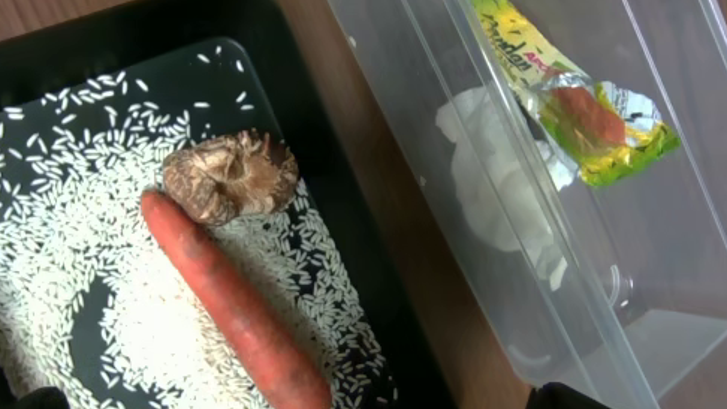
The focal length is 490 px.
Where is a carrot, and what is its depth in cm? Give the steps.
Pixel: (292, 387)
Endpoints: (214, 320), (256, 289)
Span in the image = √((256 - 214)² + (320 - 289)²) = 52 px
Physical span ≈ 2.4 cm
Distance from the camera = focal length · physical span / span in the image = 490 · 2.4 / 52 = 22.6 cm
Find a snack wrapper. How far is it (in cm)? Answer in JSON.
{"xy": [599, 119], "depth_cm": 23.0}
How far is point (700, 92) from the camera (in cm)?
23.8
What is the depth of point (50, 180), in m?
0.223
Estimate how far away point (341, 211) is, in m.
0.249
